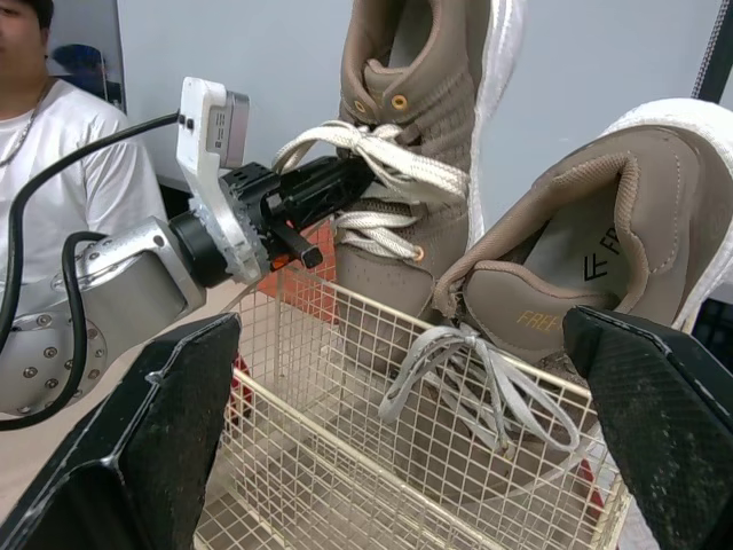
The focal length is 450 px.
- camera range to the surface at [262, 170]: 9.4 inches
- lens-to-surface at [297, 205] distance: 9.4 inches
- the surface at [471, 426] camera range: 8.9 inches
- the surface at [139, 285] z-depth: 8.6 inches
